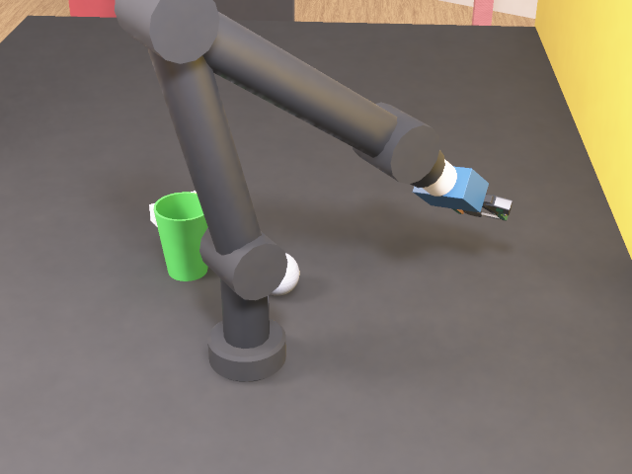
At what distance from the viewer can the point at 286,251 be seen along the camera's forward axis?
1.28 m

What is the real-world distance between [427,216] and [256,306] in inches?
16.58

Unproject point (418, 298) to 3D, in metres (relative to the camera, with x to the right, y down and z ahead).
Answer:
(0.128, 0.077, 1.189)

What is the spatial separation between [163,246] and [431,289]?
343mm

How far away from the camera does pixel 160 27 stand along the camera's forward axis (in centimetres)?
80.1

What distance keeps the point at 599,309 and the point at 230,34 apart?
595 mm

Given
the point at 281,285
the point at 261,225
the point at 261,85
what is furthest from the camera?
the point at 261,225

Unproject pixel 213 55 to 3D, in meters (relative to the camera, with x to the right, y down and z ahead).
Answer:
(-0.092, -0.162, 0.853)

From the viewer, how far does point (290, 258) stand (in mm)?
1176

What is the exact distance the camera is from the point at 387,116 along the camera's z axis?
99.5 cm

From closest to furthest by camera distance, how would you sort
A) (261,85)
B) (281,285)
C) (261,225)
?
(261,85)
(281,285)
(261,225)

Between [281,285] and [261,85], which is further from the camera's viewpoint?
[281,285]

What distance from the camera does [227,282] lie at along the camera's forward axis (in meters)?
0.99

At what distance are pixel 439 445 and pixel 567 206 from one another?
0.55 metres

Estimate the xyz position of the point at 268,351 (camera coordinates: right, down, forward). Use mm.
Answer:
(-52, 125, 1042)

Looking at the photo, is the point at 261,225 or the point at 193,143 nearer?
the point at 193,143

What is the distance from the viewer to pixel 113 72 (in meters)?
1.83

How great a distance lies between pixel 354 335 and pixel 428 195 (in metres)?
0.19

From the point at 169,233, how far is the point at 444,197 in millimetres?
340

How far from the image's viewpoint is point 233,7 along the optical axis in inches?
105.92

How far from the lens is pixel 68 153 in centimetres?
153.4

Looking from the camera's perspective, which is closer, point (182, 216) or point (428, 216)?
point (182, 216)

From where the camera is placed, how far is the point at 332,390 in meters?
1.04
